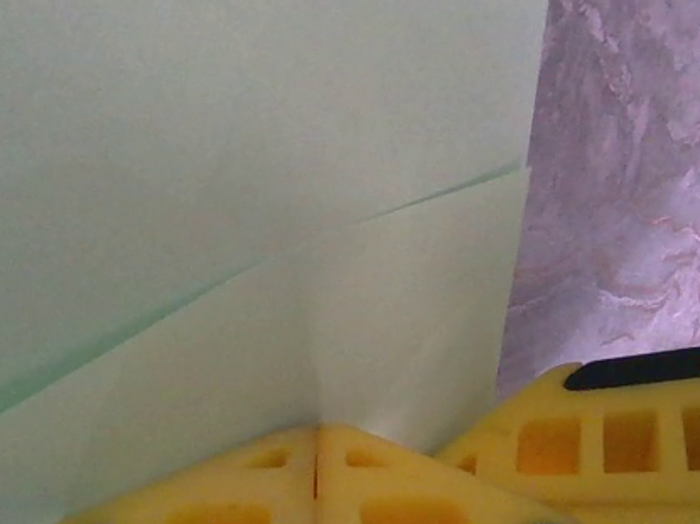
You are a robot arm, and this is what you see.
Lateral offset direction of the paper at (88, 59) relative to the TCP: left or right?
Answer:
Left.
